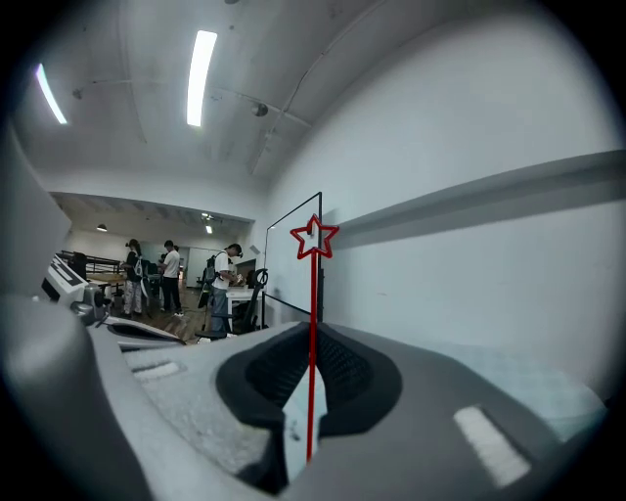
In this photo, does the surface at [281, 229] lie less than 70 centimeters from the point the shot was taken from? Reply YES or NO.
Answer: NO.
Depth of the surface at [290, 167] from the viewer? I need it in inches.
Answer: About 85.3 inches from the camera.
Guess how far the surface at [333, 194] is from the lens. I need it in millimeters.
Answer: 1227 millimeters, roughly.
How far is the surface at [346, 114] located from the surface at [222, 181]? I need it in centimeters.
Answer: Just about 263.7 centimeters.
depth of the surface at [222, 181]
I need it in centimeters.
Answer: That's 261.5 centimeters.
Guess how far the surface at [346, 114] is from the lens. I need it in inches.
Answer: Looks like 46.1 inches.
